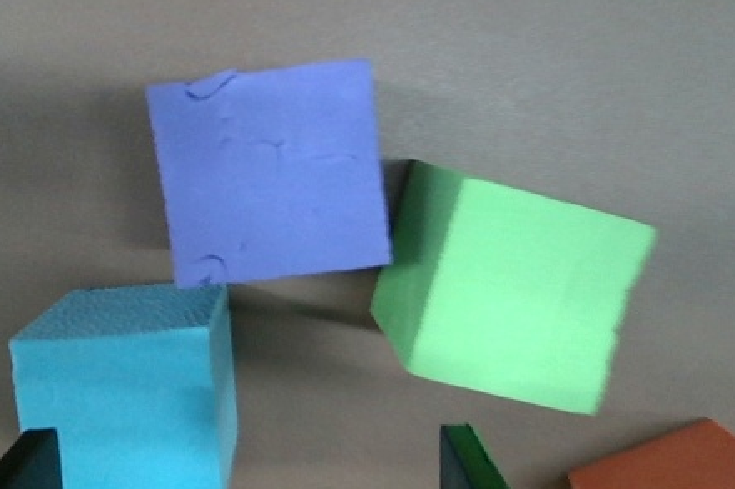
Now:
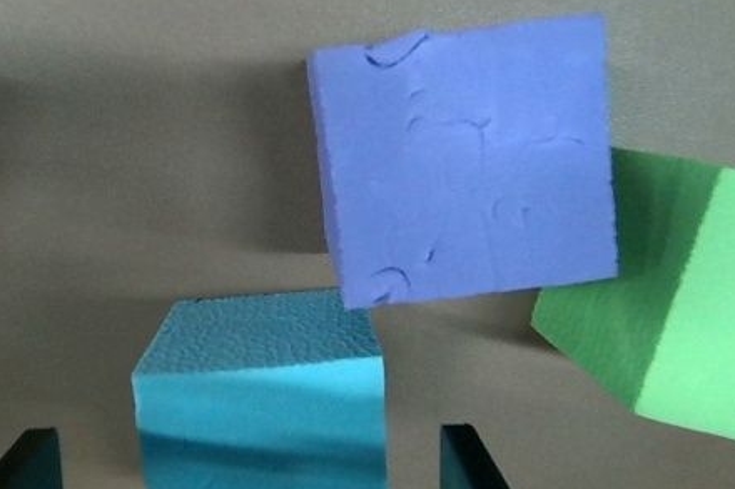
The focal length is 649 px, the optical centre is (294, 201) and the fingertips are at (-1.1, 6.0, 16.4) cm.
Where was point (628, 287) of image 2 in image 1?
[414, 274]
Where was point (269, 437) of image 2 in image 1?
[120, 392]
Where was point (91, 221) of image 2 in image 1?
out of view
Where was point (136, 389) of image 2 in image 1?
[12, 352]
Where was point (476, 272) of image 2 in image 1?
[279, 260]
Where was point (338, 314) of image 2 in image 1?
[194, 298]
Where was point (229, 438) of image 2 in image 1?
[88, 392]
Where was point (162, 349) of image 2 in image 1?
[42, 324]
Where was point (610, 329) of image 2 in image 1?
[405, 309]
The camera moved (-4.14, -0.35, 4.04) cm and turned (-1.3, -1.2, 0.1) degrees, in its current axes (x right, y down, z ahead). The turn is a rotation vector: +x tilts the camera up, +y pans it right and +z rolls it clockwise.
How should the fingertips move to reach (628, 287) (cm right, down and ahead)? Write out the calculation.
Match in image 1: (414, 274)
Lens distortion: small
With the camera's turn undone = (414, 274) rotated by (1.3, 1.2, -0.1) degrees = (428, 259)
Shift in x = 428 - 628 = -200 px
Pixels from centre = 428 - 294 = 134 px
Depth = (focal length × move right - pixels from centre × move ahead) / shift = (649 × (-4.14) - 134 × 4.04) / (-200) = (-2686.86 - 541.36) / (-200) = -3228.22 / (-200) = 16.1 cm
Right of the camera = (x - centre x) × depth / focal length = (628 - 294) × 16.1 / 649 = 8.3 cm
Down from the camera = (y - centre y) × depth / focal length = (287 - 201) × 16.1 / 649 = 2.1 cm
From the fingertips = (right, down, depth) - fingertips = (8.3, 2.1, 16.1) - (-1.1, 6.0, 16.4) = (9.4, -3.9, -0.3) cm
Would the fingertips close on that exact spot? no
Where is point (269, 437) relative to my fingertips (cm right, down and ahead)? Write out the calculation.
Match in image 1: (120, 392)
Lens distortion: small
With the camera's turn undone = (120, 392) rotated by (1.3, 1.2, -0.1) degrees = (136, 375)
Shift in x = 136 - 269 = -133 px
Pixels from centre = 136 - 294 = -158 px
Depth = (focal length × move right - pixels from centre × move ahead) / shift = (649 × (-4.14) - (-158) × 4.04) / (-133) = (-2686.86 - (-638.32)) / (-133) = -2048.54 / (-133) = 15.4 cm
Right of the camera = (x - centre x) × depth / focal length = (269 - 294) × 15.4 / 649 = -0.6 cm
Down from the camera = (y - centre y) × depth / focal length = (437 - 201) × 15.4 / 649 = 5.6 cm
From the fingertips = (right, down, depth) - fingertips = (-0.6, 5.6, 15.4) - (-1.1, 6.0, 16.4) = (0.5, -0.4, -1.0) cm
Would the fingertips close on that exact spot? yes
